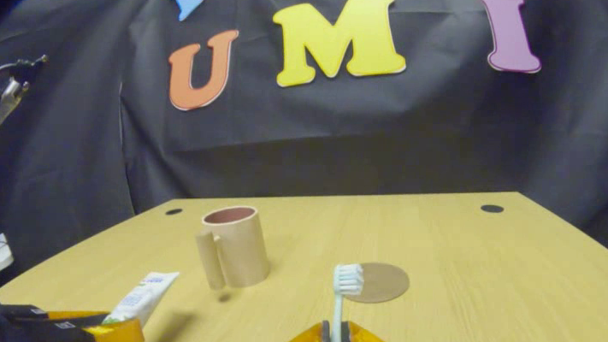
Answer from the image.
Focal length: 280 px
**What is the direct line distance between the cup at (234, 246) and the tube at (144, 298), in cm? Roughly is fine.**
14 cm

**what is distance of the surface at (392, 173) to the camera
Report lengths in cm. Roughly is fine.**
71 cm

**How far do you reckon the surface at (386, 294) is from the surface at (516, 297), in cm? Roughly is fine.**
16 cm

**Taking depth into account, what's the distance between the surface at (392, 173) and the surface at (392, 138), in cm? Roughly is fine.**
10 cm

